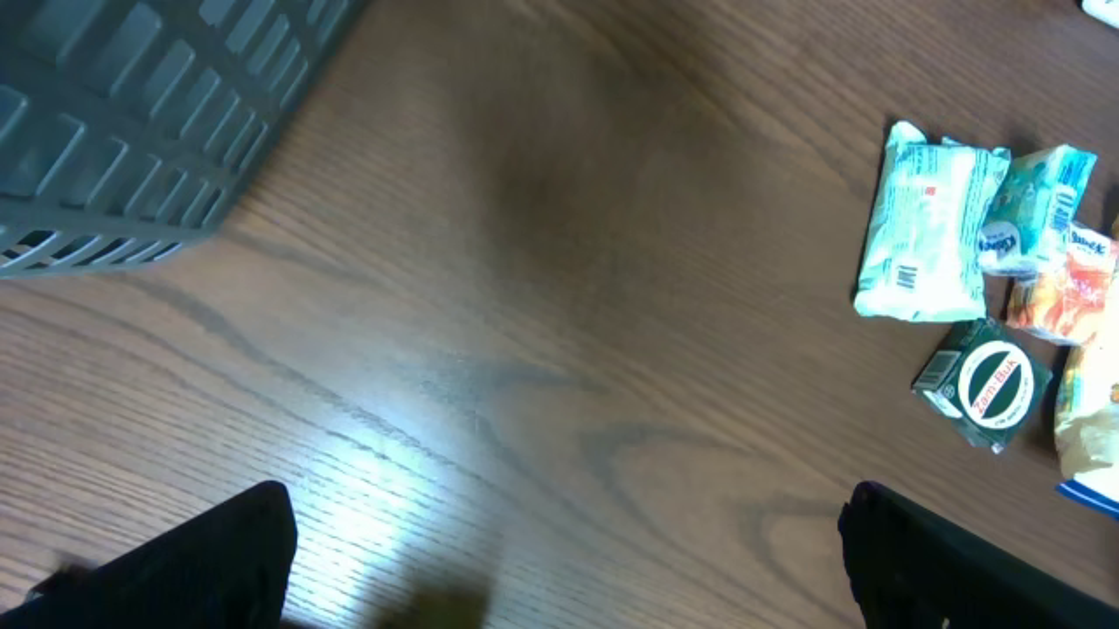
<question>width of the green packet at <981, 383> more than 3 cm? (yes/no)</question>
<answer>Yes.</answer>
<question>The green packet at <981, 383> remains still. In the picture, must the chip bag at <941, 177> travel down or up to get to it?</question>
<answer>Down.</answer>
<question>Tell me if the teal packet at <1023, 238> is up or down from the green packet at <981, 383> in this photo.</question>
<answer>Up.</answer>
